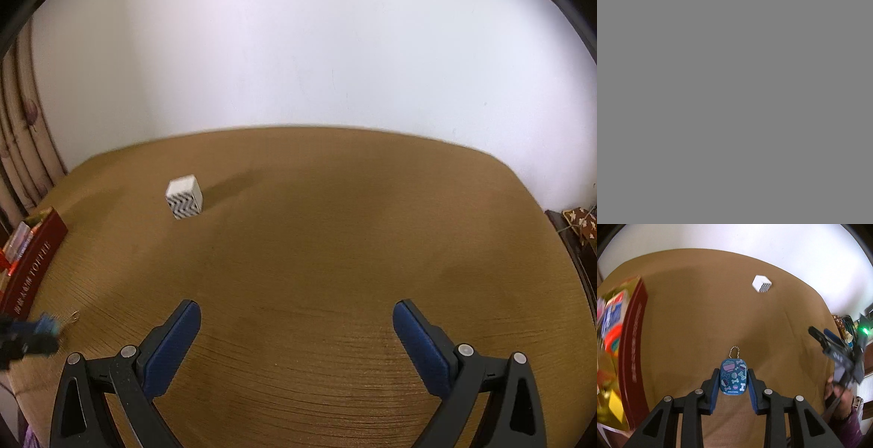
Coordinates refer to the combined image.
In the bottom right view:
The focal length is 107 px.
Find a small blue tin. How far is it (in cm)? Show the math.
Pixel: (733, 377)
Edges: (720, 375), (747, 375)
Size in pixels = 747 - 720 = 27 px
Real size ≈ 2.7 cm
Depth = focal length * real size / size in pixels = 107 * 2.7 / 27 = 10.7 cm
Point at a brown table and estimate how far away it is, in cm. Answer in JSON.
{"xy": [700, 310], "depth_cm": 17.8}
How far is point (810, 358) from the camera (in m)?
0.198
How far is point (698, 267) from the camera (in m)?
0.239
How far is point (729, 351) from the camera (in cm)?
16.0
